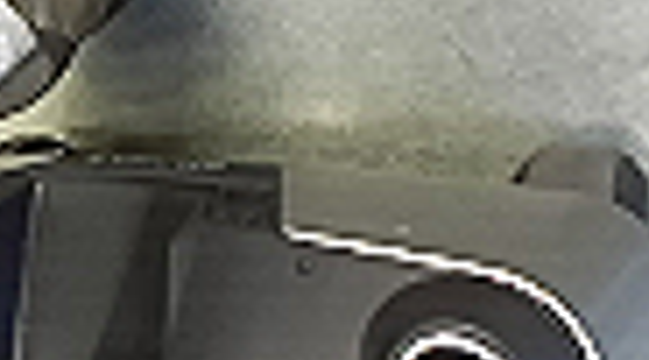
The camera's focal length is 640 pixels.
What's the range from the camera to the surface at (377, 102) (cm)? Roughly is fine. Close to 58 cm.
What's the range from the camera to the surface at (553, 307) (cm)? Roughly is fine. Close to 27 cm.
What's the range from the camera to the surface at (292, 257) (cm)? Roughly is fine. Close to 33 cm.
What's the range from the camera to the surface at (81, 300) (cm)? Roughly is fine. Close to 47 cm.
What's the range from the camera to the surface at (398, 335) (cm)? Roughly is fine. Close to 30 cm.
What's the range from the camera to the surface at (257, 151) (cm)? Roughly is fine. Close to 65 cm.
